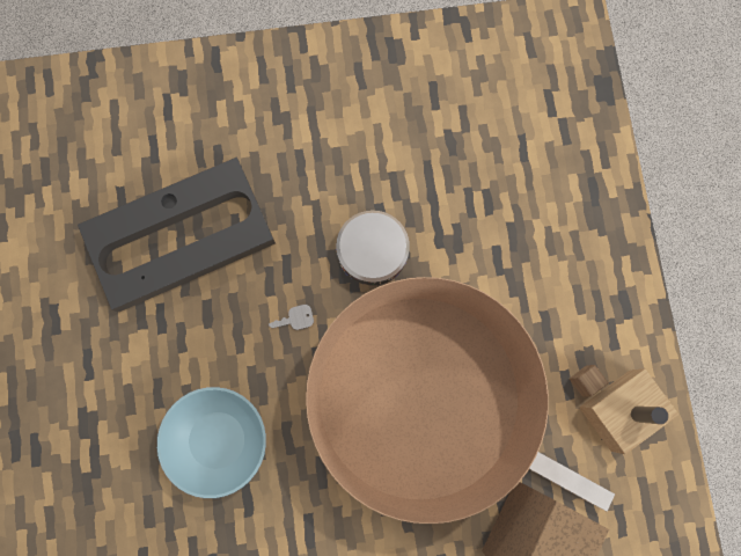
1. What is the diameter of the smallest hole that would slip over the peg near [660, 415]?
Approximately 2 cm
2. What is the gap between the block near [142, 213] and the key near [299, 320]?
Approximately 8 cm
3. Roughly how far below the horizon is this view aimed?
Approximately 80°
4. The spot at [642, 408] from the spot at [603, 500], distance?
Approximately 12 cm
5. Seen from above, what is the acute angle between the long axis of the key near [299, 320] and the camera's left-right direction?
Approximately 14°
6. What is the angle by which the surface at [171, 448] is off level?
Approximately 51°
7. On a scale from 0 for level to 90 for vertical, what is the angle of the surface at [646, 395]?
Approximately 0°
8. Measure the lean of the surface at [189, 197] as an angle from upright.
Approximately 90°
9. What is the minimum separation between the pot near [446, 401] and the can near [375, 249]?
Approximately 2 cm
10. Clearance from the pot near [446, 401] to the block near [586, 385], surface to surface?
Approximately 6 cm
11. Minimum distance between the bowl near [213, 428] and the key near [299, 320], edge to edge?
Approximately 9 cm
